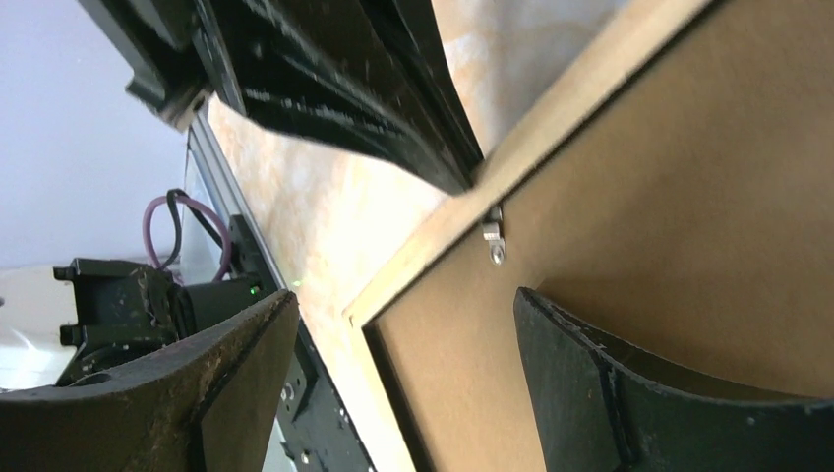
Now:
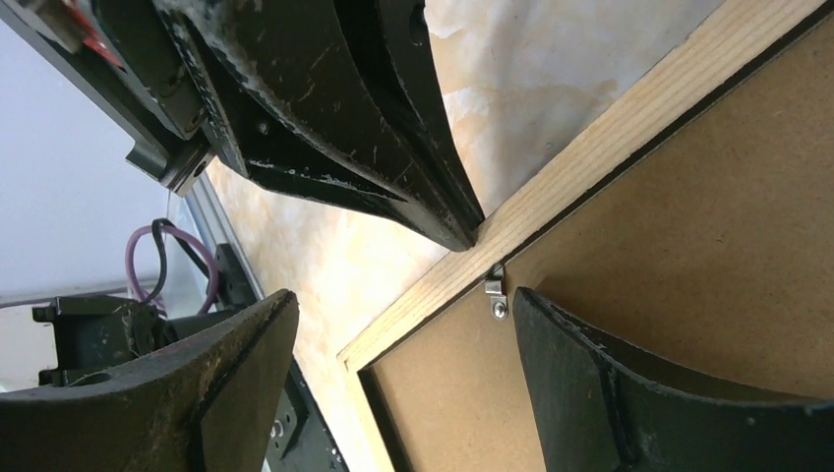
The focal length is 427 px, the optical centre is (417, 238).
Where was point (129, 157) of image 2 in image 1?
[128, 88]
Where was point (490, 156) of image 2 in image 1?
[490, 102]
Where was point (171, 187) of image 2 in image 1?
[170, 120]
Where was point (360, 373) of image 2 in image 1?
[364, 329]
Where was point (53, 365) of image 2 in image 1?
[73, 321]
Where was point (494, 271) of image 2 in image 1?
[492, 214]
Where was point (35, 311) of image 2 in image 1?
[56, 270]
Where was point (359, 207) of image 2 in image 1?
[356, 149]
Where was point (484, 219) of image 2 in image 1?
[482, 159]
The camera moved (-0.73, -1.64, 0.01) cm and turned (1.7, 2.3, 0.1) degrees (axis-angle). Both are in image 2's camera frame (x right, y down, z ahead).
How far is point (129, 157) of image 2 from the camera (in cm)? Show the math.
Match in image 1: (128, 88)
Lens distortion: small
With the camera's turn undone = (128, 88) rotated by (-1.7, -2.3, -0.1) degrees = (105, 99)
Parallax in y = 99 − 157 = -58 px
Pixels from centre = 99 − 238 = -139 px
Depth = (focal length × move down − pixels from centre × move ahead) / parallax = (427 × (-1.64) − (-139) × 0.01) / (-58) = (-700.28 − (-1.39)) / (-58) = -698.89 / (-58) = 12.0 cm
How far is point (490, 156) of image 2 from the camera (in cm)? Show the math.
Match in image 1: (490, 102)
Lens distortion: small
With the camera's turn undone = (490, 102) rotated by (-1.7, -2.3, -0.1) degrees = (472, 116)
Parallax in y = 116 − 156 = -40 px
Pixels from centre = 116 − 238 = -122 px
Depth = (focal length × move down − pixels from centre × move ahead) / parallax = (427 × (-1.64) − (-122) × 0.01) / (-40) = (-700.28 − (-1.22)) / (-40) = -699.06 / (-40) = 17.5 cm
